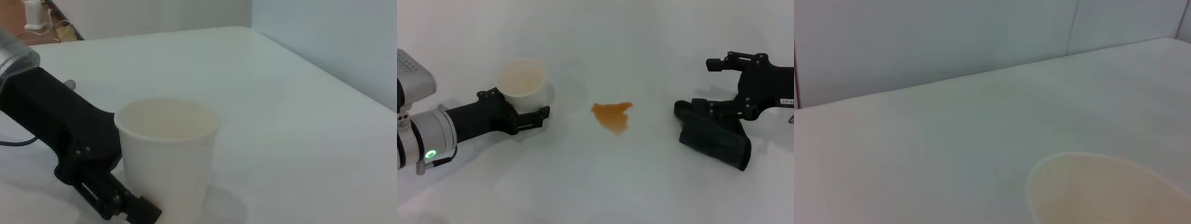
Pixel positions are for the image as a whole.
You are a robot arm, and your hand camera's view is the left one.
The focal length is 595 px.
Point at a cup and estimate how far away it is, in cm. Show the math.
Pixel: (168, 161)
Endpoints: (125, 174), (212, 158)
Span in the image = sqrt((212 - 125)^2 + (174 - 158)^2) = 88 px
Real span ≈ 5.7 cm
Depth = focal length * real span / span in the image = 595 * 5.7 / 88 = 38.5 cm
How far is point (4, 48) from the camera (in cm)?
40.5
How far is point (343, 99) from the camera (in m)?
0.637
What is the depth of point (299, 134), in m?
0.559
